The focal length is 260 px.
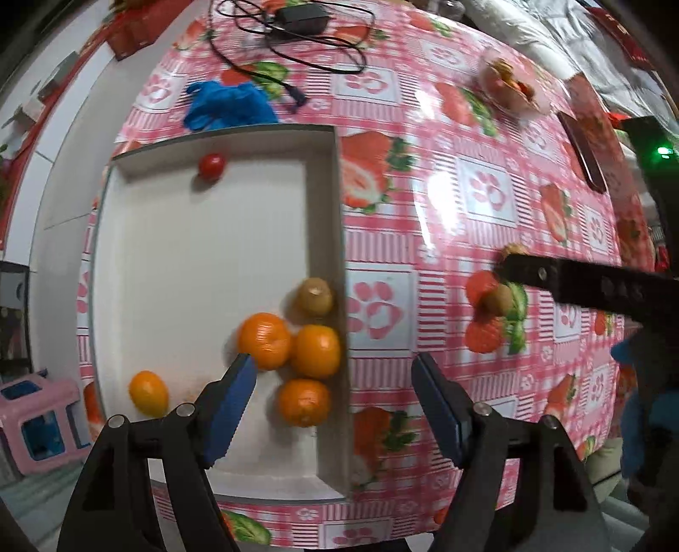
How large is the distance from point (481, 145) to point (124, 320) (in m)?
0.405

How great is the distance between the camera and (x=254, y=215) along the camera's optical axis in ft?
0.643

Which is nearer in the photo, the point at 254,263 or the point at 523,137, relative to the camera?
the point at 254,263

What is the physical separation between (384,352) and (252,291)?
11.2cm

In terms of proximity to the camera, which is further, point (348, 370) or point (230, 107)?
point (230, 107)

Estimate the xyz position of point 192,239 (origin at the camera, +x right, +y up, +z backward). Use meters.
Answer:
(-0.116, 0.041, -0.190)

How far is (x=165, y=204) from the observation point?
0.189 m

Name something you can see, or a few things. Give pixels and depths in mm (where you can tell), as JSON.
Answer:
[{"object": "cherry tomato", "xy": [211, 166], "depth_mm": 177}, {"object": "small yellow-orange fruit", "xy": [148, 392], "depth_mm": 148}, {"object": "dark phone", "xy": [584, 148]}, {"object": "adapter", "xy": [296, 21]}, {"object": "white tray", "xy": [211, 237], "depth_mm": 191}, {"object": "kiwi", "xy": [314, 296], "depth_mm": 171}]

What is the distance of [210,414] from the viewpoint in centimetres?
7.2

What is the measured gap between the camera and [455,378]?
201 millimetres

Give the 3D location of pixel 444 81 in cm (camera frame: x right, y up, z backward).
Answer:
(14.4, 26.8, -23.4)

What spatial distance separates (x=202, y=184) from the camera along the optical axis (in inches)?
7.62

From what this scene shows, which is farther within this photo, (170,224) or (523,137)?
(523,137)

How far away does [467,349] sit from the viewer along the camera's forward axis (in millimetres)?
204

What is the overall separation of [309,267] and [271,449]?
0.152 metres

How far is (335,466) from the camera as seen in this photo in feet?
0.605

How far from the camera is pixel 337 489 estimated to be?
164 millimetres

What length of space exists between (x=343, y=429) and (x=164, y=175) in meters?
0.269
